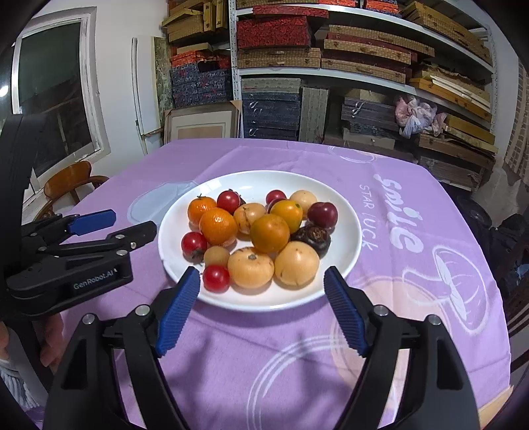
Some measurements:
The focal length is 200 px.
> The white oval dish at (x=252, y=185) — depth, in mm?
345 mm
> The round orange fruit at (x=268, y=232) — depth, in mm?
189 mm
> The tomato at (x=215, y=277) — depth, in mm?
188 mm
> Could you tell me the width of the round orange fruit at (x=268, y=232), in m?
0.038 m
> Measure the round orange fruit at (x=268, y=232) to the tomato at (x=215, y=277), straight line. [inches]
2.7 in
